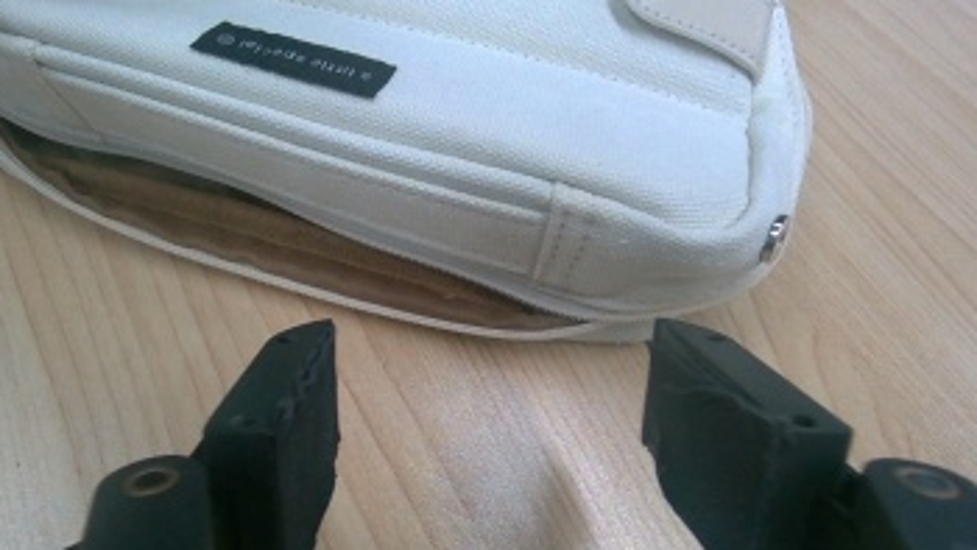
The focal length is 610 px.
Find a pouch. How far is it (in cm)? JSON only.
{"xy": [503, 166], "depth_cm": 11.9}
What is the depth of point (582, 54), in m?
0.135
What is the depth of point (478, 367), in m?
0.151
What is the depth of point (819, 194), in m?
0.176
